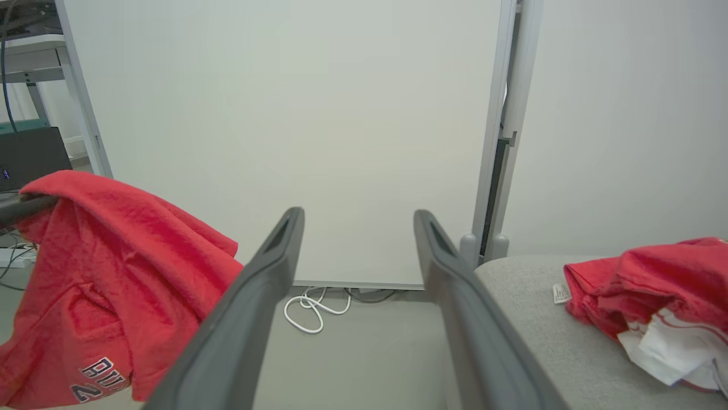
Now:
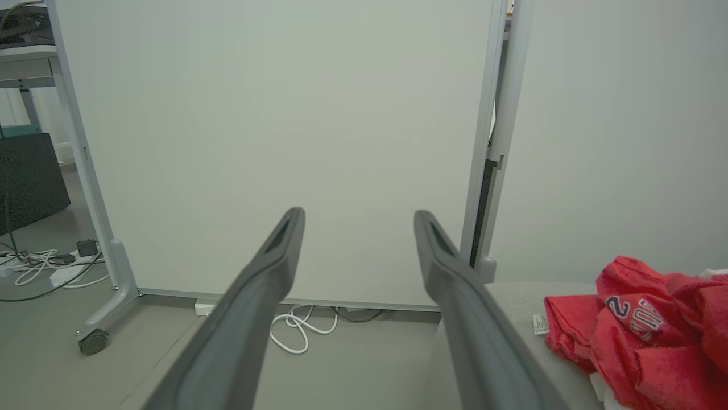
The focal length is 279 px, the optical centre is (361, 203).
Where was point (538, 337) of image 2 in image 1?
[558, 306]
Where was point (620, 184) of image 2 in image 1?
[635, 158]
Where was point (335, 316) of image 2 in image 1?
[348, 297]
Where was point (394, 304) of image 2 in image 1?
[406, 285]
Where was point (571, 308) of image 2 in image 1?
[594, 272]
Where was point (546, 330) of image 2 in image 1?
[567, 298]
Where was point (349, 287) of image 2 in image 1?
[362, 268]
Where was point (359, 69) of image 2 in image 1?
[368, 46]
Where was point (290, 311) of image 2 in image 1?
[304, 293]
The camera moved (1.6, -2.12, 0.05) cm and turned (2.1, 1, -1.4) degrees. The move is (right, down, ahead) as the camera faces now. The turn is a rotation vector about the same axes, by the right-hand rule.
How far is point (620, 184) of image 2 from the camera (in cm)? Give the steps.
Match in image 1: (635, 158)
Lens distortion: too large to triangulate
Depth by eye ≈ 61.3 cm
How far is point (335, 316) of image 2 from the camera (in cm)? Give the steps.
Match in image 1: (348, 297)
Lens distortion: small
With the camera's turn undone = (348, 297) rotated by (-2.1, -1, 1.4) degrees = (340, 308)
Parallax in y = 308 - 316 = -8 px, too small to triangulate
Depth by eye ≈ 84.3 cm
